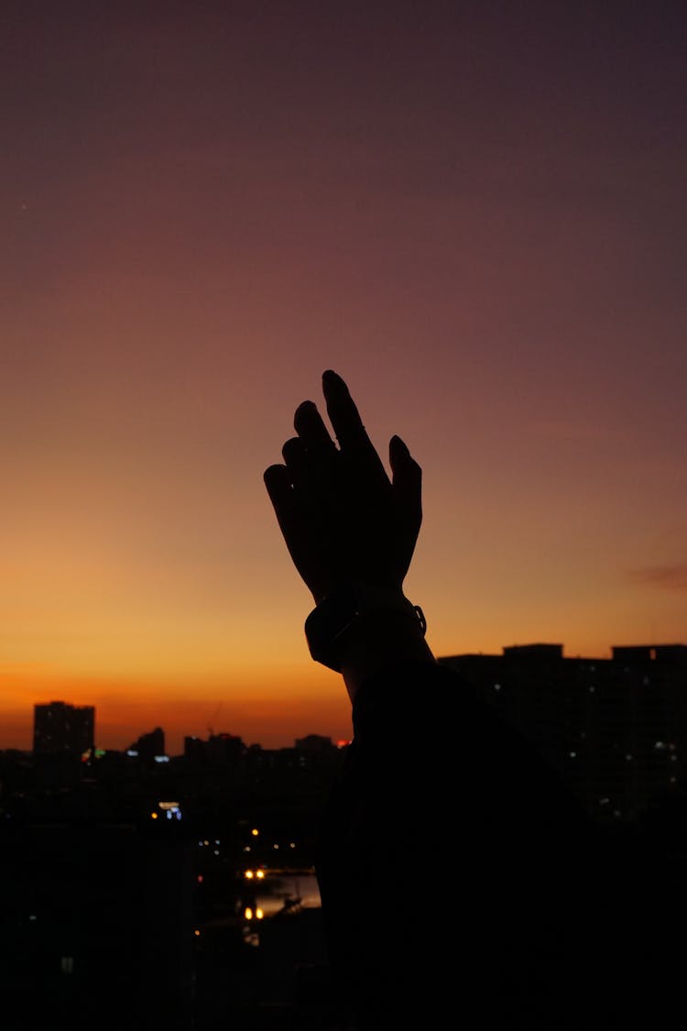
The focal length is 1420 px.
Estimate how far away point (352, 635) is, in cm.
99.8
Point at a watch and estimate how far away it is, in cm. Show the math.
Position in the image: (347, 615)
Opposite edges: (306, 638), (403, 594)
Span in pixels = sqrt((403 - 306)**2 + (638 - 594)**2) = 107 px
Physical span ~ 7.6 cm
Distance = focal length * physical span / span in pixels = 1420 * 7.6 / 107 = 100.9 cm
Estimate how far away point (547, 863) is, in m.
0.81
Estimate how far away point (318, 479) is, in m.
1.13
